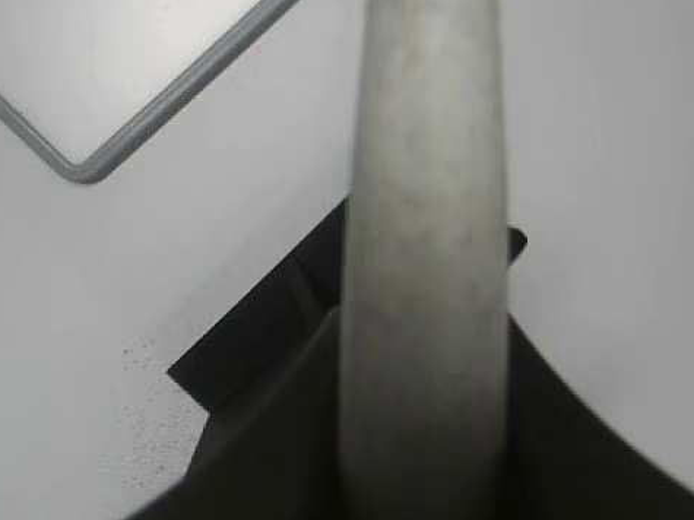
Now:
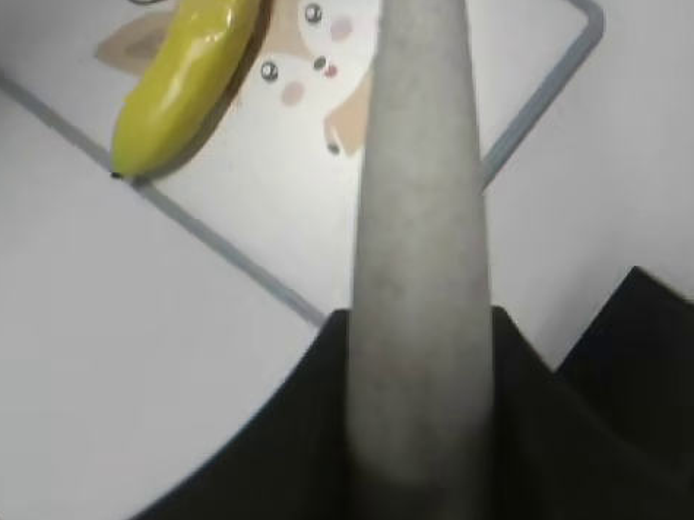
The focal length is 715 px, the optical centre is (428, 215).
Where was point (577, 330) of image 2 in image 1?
[333, 201]
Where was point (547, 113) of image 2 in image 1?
out of view
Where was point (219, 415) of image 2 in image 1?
out of view
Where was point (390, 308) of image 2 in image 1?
moved
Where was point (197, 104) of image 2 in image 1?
out of view
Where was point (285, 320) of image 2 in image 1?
[6, 140]
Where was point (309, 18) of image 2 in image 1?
out of view
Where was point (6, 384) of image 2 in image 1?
out of view
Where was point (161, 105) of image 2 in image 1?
out of view
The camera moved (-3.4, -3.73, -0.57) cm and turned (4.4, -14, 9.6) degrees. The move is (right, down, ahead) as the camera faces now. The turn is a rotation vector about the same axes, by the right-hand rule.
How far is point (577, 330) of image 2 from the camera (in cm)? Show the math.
Match in image 1: (333, 201)
Lens distortion: small
Without the rotation = (333, 201) rotated by (-4.4, 14, -9.6) degrees = (511, 257)
Parallax in y = 257 - 330 = -73 px
Pixels from centre = 257 - 215 = 42 px
Depth = (focal length · move down - pixels from centre · move ahead) / parallax = (715 · (-3.73) - 42 · (-0.57)) / (-73) = (-2666.95 - (-23.94)) / (-73) = -2643.01 / (-73) = 36.2 cm
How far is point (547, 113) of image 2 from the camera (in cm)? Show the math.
Match in image 1: out of view, so can't triangulate
Depth ≈ 36.7 cm
